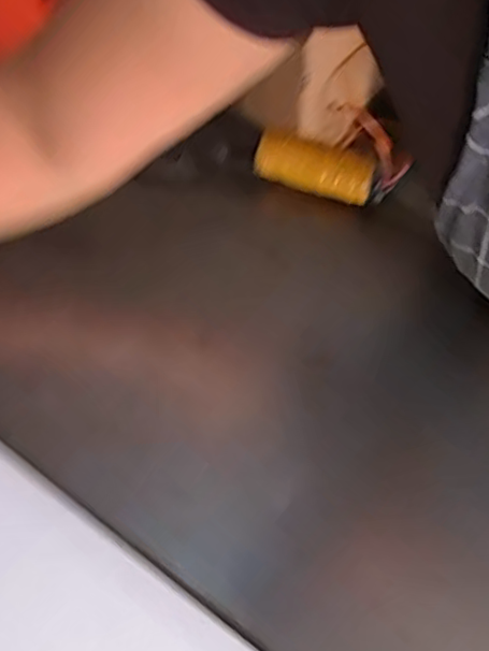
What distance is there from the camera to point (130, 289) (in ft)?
1.698

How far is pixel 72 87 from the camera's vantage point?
0.303m

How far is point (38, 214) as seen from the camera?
39.8 centimetres

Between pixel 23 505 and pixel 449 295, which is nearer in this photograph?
pixel 23 505

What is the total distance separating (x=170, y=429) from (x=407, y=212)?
26.7cm

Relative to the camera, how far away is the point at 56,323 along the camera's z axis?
0.499 m

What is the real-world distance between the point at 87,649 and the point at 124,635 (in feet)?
0.087

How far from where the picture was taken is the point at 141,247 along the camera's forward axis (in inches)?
20.54

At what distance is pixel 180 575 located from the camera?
19.13 inches

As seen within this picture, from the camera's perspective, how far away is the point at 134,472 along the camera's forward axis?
506mm

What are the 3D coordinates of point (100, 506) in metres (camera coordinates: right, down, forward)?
(-0.107, 0.136, 0.493)

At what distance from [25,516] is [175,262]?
220 mm

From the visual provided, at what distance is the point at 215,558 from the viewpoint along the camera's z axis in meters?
0.494

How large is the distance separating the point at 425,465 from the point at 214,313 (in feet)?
0.684

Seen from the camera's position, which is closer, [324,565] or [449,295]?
[324,565]

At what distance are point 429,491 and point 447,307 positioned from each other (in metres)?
0.153

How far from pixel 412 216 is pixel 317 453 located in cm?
21.4

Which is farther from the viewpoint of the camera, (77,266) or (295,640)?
(77,266)

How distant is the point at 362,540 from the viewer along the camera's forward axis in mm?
490

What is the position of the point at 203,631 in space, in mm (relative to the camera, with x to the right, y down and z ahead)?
(-29, 221, 469)

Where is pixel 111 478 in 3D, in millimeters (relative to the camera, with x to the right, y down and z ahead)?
(-101, 116, 500)
